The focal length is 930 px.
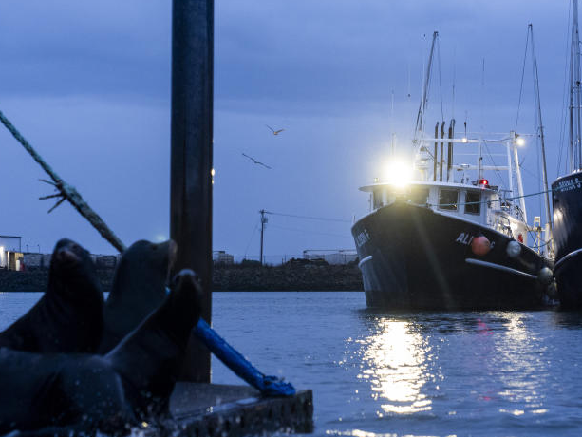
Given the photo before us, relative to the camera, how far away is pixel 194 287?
243 inches

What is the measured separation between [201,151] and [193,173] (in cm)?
22

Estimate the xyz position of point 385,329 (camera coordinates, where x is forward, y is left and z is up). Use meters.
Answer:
(27.23, -2.80, -3.26)

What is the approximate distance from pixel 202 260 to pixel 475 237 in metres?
27.3

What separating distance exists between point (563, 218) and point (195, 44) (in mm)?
29686

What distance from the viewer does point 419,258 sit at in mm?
35338

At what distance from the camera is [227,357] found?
25.0ft

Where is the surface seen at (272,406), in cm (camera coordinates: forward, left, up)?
(785, 15, -159)

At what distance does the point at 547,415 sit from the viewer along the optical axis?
988 cm

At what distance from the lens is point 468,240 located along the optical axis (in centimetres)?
3467

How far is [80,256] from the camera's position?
20.9 feet

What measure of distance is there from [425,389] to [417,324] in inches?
649

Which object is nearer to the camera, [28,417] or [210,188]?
[28,417]

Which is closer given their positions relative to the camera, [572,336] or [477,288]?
[572,336]

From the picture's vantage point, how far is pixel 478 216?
119 feet

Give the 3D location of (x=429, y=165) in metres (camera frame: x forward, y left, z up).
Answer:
(45.60, -6.85, 2.60)

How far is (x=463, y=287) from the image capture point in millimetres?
36080

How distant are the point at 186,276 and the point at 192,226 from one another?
2176 mm

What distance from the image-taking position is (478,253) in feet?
114

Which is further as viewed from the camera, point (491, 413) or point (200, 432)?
point (491, 413)

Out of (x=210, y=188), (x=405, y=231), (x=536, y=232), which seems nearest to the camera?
(x=210, y=188)

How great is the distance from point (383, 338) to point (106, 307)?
16652 mm

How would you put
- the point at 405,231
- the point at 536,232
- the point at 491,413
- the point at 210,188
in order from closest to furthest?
the point at 210,188, the point at 491,413, the point at 405,231, the point at 536,232
